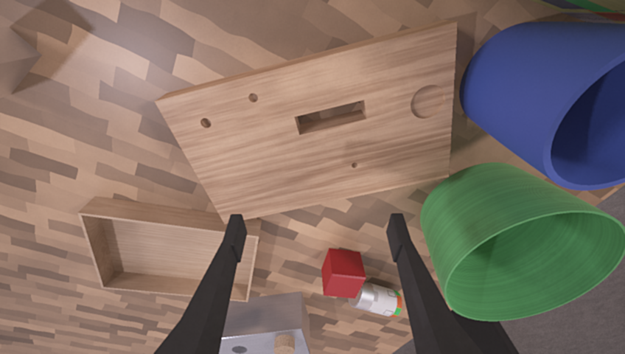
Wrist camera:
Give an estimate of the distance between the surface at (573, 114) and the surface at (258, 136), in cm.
24 cm

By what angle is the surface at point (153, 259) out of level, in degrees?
0 deg

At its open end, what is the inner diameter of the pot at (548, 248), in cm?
13 cm

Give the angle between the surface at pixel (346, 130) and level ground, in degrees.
0 deg

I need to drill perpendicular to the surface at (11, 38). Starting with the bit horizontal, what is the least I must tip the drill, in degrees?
0 deg

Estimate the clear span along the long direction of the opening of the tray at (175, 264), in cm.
16 cm

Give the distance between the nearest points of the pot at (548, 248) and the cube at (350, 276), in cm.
7 cm

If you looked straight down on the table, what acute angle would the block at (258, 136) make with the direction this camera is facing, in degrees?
80 deg

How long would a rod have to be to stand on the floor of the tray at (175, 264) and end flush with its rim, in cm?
2 cm

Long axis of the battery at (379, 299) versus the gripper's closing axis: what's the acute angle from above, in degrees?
27 deg

